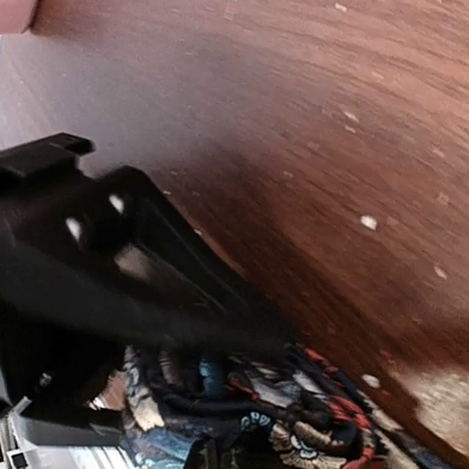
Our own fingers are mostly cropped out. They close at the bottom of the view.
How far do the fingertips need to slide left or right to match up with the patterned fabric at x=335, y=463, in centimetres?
For the patterned fabric at x=335, y=463: 2.8 cm right.
